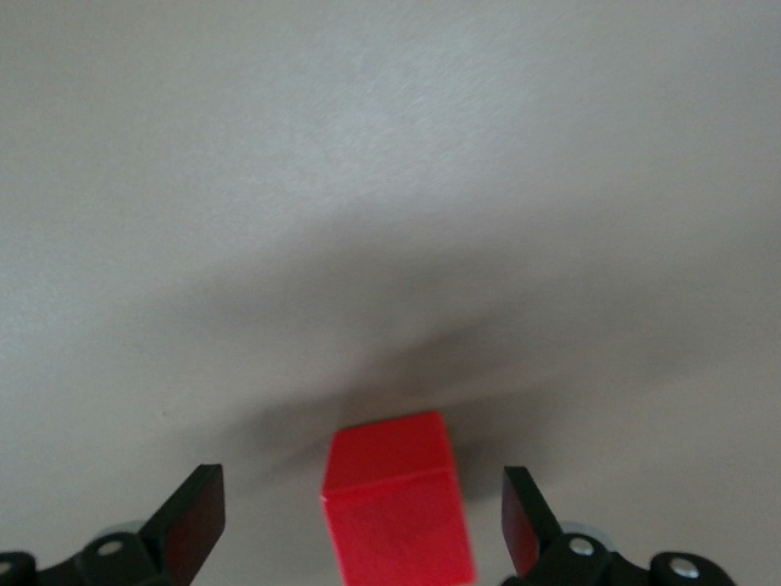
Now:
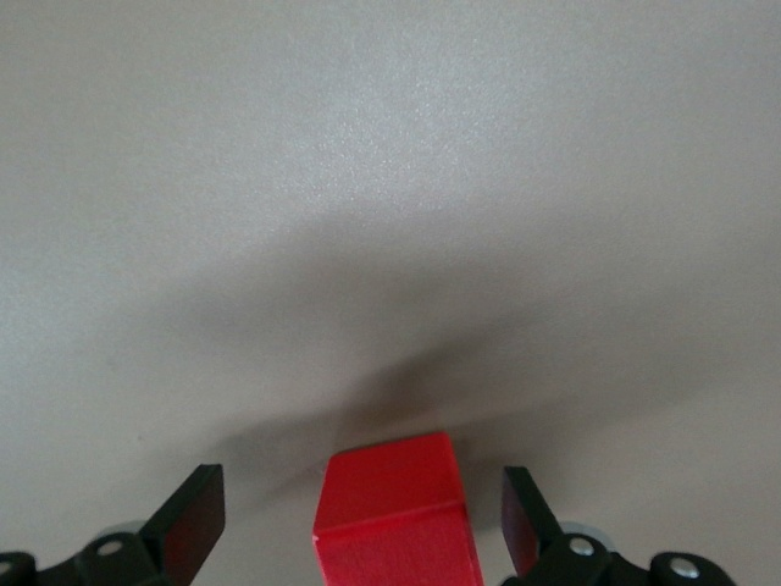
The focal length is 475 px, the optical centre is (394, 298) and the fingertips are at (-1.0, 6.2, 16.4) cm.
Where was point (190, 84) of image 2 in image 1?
[213, 97]
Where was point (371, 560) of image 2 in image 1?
[373, 518]
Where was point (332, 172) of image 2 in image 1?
[340, 177]
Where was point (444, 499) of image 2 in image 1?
[437, 466]
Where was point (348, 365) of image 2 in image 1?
[352, 350]
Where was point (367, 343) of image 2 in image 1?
[371, 330]
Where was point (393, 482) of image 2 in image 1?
[392, 453]
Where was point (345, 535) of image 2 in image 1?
[350, 496]
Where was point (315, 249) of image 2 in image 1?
[324, 246]
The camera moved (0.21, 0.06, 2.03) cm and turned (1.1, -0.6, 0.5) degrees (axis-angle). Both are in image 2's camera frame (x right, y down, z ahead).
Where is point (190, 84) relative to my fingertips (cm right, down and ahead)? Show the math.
Same point in image 1: (213, 97)
Lens distortion: small
Without the rotation = (213, 97) rotated by (-1.1, 0.6, -0.5) degrees = (218, 110)
Shift in x = 218 - 190 = 28 px
Pixels from centre = 218 - 394 = -176 px
Depth = (focal length * move right - pixels from centre * move ahead) / shift = (475 * 0.21 - (-176) * 2.03) / 28 = (99.75 - (-357.28)) / 28 = 457.03 / 28 = 16.3 cm
Right of the camera = (x - centre x) * depth / focal length = (190 - 394) * 16.3 / 475 = -7.0 cm
Down from the camera = (y - centre y) * depth / focal length = (84 - 298) * 16.3 / 475 = -7.3 cm
From the fingertips = (right, down, depth) - fingertips = (-7.0, -7.3, 16.3) - (-1.0, 6.2, 16.4) = (-6.0, -13.5, -0.1) cm
Would closing now pinch that exact spot? no
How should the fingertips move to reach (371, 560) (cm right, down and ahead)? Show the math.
Same point in image 1: (373, 518)
Lens distortion: small
Without the rotation = (373, 518) rotated by (-1.1, 0.6, -0.5) degrees = (380, 529)
Shift in y = 529 - 560 = -31 px
Pixels from centre = 529 - 298 = 231 px
Depth = (focal length * move down - pixels from centre * move ahead) / shift = (475 * 0.06 - 231 * 2.03) / (-31) = (28.5 - 468.93) / (-31) = -440.43 / (-31) = 14.2 cm
Right of the camera = (x - centre x) * depth / focal length = (371 - 394) * 14.2 / 475 = -0.7 cm
Down from the camera = (y - centre y) * depth / focal length = (560 - 298) * 14.2 / 475 = 7.8 cm
From the fingertips = (right, down, depth) - fingertips = (-0.7, 7.8, 14.2) - (-1.0, 6.2, 16.4) = (0.3, 1.6, -2.2) cm
Would closing now pinch that exact spot? maybe
